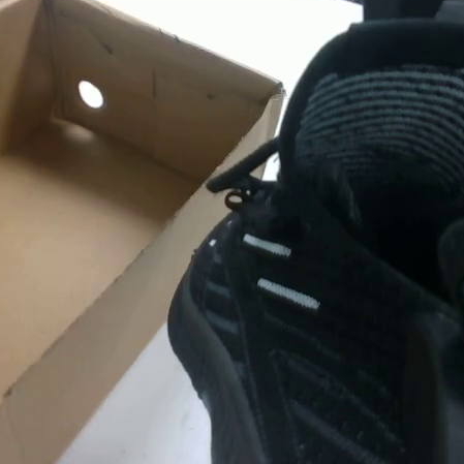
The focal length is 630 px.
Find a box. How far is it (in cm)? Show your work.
Position in the image: (61, 211)
Edges: (95, 1), (95, 407)
Size in the image = 407 − 1 = 406 px
Physical size ≈ 28.6 cm
Depth = focal length × physical size / size in the image = 630 × 28.6 / 406 = 44.4 cm
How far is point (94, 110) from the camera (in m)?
0.530
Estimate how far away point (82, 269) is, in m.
0.458
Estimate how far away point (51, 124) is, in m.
0.557
